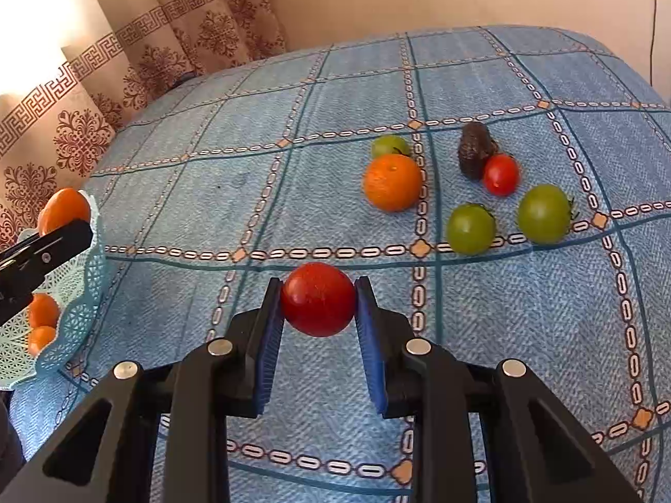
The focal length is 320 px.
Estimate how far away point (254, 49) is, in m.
1.059
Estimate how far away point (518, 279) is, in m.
0.152
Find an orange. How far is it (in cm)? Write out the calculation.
Location: (392, 180)
Edges: (385, 211), (398, 153)
Size in pixels = sqrt((398 - 385)**2 + (211 - 153)**2) = 59 px
Actual size ~ 3.9 cm
Depth = focal length * actual size / size in pixels = 320 * 3.9 / 59 = 21.2 cm
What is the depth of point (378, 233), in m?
0.205
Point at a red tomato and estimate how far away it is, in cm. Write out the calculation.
Location: (317, 294)
Edges: (286, 278), (349, 320)
Size in pixels = sqrt((349 - 286)**2 + (320 - 278)**2) = 76 px
Actual size ~ 2.8 cm
Depth = focal length * actual size / size in pixels = 320 * 2.8 / 76 = 11.8 cm
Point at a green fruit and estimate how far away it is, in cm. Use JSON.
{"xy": [470, 231], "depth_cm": 16.2}
